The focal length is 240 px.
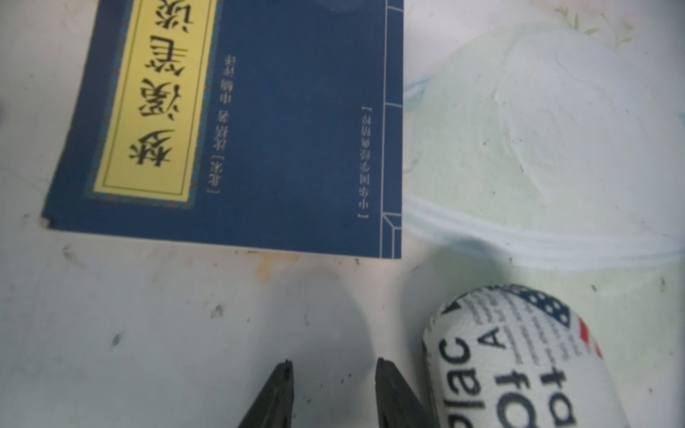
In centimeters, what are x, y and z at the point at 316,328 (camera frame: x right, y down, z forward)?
(-0.8, 4.0, 10.0)

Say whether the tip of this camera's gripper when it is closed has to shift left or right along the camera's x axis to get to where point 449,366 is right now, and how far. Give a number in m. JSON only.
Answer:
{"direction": "right", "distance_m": 0.041}

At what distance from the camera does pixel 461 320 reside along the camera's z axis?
0.297ft

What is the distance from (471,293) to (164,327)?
0.121 m

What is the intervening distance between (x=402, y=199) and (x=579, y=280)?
10.3 centimetres

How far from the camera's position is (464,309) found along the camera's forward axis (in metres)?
0.093

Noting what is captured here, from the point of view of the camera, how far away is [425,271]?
11.2 centimetres

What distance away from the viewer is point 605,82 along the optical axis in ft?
0.483

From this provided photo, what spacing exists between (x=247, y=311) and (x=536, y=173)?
159 mm

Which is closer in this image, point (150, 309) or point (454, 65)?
point (150, 309)

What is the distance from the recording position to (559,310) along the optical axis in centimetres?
9.0

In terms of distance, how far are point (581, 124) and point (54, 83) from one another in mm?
258

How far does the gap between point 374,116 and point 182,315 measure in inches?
4.45

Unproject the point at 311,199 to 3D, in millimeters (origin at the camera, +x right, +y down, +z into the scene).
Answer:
(-10, -11, 101)

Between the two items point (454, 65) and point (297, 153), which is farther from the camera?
point (454, 65)

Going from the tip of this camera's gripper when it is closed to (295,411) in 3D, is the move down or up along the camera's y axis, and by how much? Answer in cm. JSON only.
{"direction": "down", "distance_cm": 1.8}

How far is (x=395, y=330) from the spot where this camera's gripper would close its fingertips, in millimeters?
30

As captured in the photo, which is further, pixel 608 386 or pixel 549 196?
pixel 549 196

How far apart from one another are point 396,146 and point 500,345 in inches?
3.36

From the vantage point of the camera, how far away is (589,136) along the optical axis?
0.139 m

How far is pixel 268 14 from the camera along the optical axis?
107 mm

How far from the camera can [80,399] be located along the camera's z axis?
83 millimetres

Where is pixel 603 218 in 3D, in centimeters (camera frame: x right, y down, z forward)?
(14.9, -0.5, 13.3)

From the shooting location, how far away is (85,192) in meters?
0.083

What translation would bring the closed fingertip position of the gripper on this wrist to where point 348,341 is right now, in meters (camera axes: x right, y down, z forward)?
(0.005, -0.005, 0.006)
